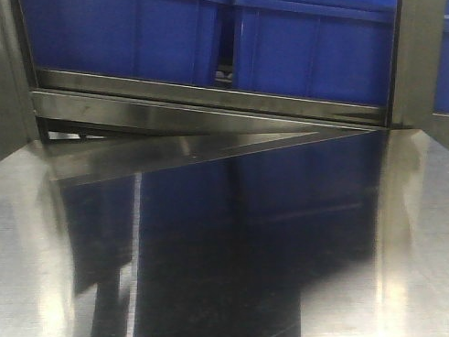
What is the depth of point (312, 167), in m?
0.843
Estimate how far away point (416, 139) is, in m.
0.741
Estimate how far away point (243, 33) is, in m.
0.754
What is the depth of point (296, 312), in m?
0.304
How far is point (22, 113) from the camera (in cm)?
68.3
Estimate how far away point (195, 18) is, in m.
0.756
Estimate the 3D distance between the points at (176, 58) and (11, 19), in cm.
24.7
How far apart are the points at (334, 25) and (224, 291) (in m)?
0.577
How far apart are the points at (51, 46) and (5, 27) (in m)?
0.112
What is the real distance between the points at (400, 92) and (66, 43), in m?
0.560
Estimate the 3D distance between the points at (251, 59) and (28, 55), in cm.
34.8
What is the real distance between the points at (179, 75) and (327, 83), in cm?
26.2
